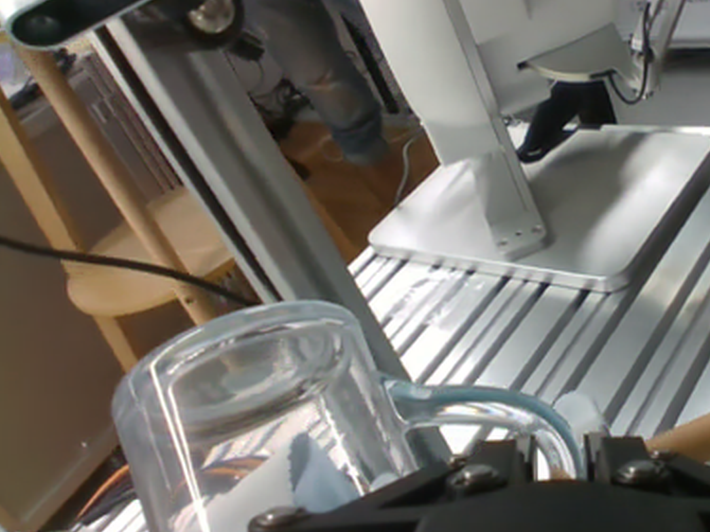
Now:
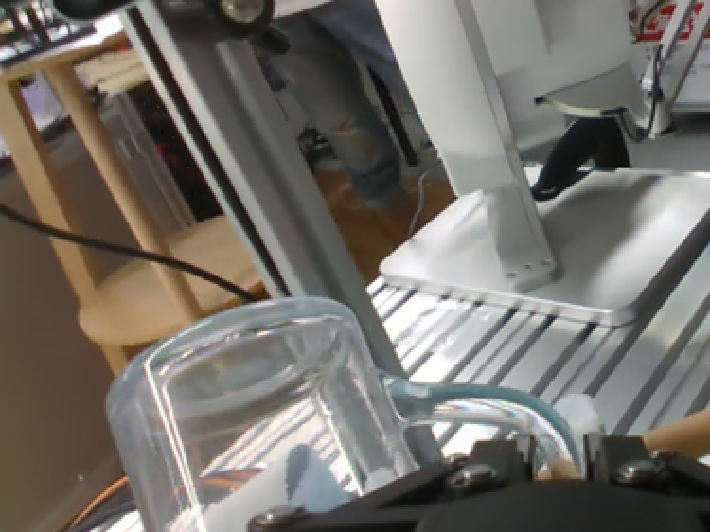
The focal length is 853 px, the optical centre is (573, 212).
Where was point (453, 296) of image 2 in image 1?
[444, 265]
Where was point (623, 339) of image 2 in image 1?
[618, 305]
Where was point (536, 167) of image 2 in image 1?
[521, 127]
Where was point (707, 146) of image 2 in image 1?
[690, 83]
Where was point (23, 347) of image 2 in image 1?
[12, 318]
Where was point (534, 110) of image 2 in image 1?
[517, 76]
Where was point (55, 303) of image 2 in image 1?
[45, 280]
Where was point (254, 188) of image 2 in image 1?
[237, 196]
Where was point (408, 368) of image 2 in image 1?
[402, 340]
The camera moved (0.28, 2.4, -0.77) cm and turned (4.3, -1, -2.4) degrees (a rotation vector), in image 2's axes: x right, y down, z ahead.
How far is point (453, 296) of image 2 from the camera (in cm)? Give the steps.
Same point in image 1: (444, 265)
Lens distortion: small
With the camera's turn undone = (444, 265) rotated by (-4.3, 1, 2.4) degrees = (455, 324)
Disparity in y = 324 - 296 = 28 px
Pixels from centre = 324 - 212 = 112 px
Depth = (focal length × move down - pixels from centre × move ahead) / disparity = (853 × 2.4 - 112 × (-0.77)) / 28 = (2047.2 - (-86.24)) / 28 = 2133.44 / 28 = 76.2 cm
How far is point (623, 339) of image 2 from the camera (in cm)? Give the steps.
Same point in image 1: (618, 305)
Lens distortion: small
With the camera's turn undone = (618, 305) rotated by (-4.3, 1, 2.4) degrees = (628, 373)
Disparity in y = 373 - 339 = 34 px
Pixels from centre = 373 - 212 = 161 px
Depth = (focal length × move down - pixels from centre × move ahead) / disparity = (853 × 2.4 - 161 × (-0.77)) / 34 = (2047.2 - (-123.97)) / 34 = 2171.17 / 34 = 63.9 cm
